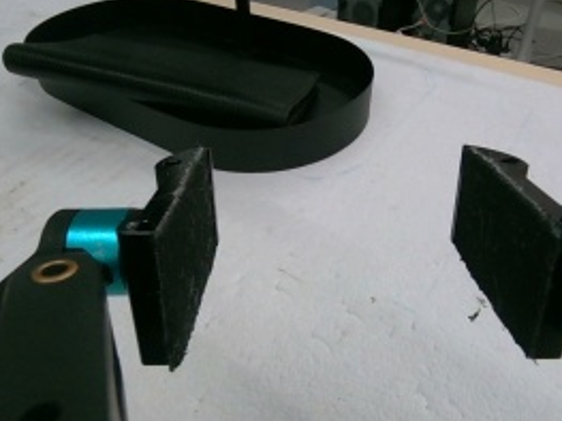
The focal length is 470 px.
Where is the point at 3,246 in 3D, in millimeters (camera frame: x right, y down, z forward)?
(-141, 18, 241)

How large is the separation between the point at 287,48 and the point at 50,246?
0.333 metres

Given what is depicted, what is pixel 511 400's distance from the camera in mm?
167

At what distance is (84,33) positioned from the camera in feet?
1.397

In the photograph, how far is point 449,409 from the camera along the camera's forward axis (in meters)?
0.166

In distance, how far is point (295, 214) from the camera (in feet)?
0.813

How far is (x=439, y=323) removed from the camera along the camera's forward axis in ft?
0.634

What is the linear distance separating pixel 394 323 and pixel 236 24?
0.963 feet

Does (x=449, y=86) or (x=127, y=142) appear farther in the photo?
(x=449, y=86)

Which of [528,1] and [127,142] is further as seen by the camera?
[528,1]

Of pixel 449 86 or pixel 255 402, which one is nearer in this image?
pixel 255 402

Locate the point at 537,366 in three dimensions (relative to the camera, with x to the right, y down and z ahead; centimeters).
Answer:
(10.0, 6.1, 17.7)

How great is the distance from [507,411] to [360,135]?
186mm

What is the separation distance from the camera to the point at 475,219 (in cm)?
10.5

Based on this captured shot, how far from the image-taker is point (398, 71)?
370 mm

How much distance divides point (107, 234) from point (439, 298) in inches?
6.27

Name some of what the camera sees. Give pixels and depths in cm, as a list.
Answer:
- tray (295, 144): 26.5 cm

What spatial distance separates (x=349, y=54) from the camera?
0.340 m
